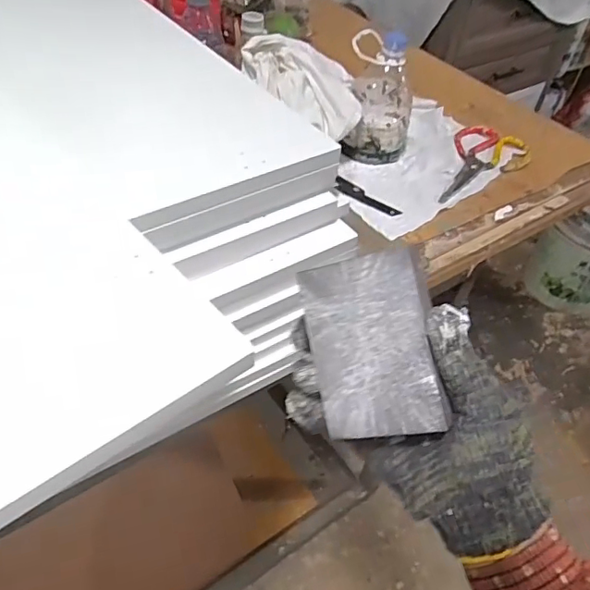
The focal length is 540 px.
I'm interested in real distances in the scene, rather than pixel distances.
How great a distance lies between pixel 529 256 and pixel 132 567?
146.7 cm

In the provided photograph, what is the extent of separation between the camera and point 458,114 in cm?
94.3

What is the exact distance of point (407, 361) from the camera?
287 millimetres

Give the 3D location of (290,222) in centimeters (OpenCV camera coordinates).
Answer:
(-0.4, -6.4, 47.6)

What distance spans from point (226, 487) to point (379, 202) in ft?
2.474

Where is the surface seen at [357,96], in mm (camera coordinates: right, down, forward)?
(85, -272, 734)

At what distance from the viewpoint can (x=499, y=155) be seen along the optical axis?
2.737 feet

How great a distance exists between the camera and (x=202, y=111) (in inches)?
20.29

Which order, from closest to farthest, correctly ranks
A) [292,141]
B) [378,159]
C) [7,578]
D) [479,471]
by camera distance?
[479,471], [292,141], [378,159], [7,578]

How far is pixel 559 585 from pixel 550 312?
1674 mm

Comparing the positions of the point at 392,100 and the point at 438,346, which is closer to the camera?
the point at 438,346

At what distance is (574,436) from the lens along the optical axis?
1.407m

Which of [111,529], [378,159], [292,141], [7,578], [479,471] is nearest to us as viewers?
[479,471]

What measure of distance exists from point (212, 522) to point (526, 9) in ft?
5.499

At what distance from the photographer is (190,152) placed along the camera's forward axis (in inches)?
18.58

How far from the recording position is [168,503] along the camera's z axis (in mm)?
1134

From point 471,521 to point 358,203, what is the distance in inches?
19.51

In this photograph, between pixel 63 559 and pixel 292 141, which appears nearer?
pixel 292 141

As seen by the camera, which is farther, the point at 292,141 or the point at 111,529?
the point at 111,529

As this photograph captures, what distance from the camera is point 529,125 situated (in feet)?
2.975

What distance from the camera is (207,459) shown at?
117.5cm

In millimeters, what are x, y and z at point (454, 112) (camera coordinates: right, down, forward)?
(281, -322, 945)

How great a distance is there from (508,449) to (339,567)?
1.049 m
